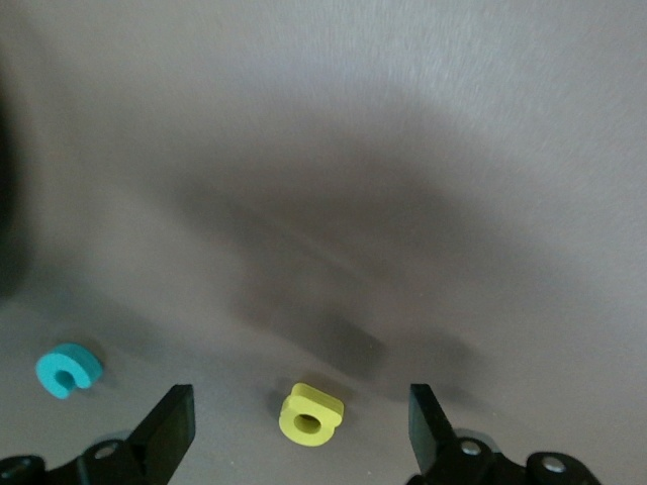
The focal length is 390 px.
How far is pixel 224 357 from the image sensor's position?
0.17 m

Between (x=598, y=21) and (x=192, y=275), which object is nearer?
(x=598, y=21)

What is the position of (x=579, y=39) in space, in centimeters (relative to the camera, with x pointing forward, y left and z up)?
(11.5, -7.5, 6.1)

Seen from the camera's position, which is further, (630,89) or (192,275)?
(192,275)

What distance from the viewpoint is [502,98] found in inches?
4.82

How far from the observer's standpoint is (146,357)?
0.569ft

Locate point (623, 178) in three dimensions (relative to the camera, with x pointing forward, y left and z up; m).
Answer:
(0.127, -0.097, 0.022)

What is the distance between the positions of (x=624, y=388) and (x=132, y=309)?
203 millimetres

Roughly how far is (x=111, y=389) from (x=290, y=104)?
15.4cm

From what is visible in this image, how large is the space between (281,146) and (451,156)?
58 millimetres

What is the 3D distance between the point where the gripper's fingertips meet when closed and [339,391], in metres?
0.02

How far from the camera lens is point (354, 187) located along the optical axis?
0.451 feet

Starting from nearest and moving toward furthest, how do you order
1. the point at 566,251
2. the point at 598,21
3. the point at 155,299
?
the point at 598,21 → the point at 566,251 → the point at 155,299

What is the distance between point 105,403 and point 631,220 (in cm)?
23.2

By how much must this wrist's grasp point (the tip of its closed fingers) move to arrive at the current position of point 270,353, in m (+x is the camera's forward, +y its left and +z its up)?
(0.001, 0.013, 0.017)

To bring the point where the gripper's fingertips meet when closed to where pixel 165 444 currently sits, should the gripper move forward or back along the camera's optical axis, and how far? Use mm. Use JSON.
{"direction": "back", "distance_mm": 40}

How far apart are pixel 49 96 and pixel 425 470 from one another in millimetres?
180

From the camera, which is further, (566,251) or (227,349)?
(227,349)

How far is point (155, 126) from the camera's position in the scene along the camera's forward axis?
0.450 ft

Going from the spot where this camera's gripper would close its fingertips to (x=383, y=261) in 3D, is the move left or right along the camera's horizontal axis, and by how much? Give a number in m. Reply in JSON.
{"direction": "right", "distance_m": 0.032}

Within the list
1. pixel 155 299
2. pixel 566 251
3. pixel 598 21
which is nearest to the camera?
pixel 598 21

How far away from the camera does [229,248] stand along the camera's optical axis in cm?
15.1

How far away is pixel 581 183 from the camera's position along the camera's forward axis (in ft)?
0.42

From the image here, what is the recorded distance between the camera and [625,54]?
0.12m

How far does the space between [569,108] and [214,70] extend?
11.4 centimetres

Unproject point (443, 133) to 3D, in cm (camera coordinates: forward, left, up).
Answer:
(12.8, -3.8, 3.7)

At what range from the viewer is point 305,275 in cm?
15.1
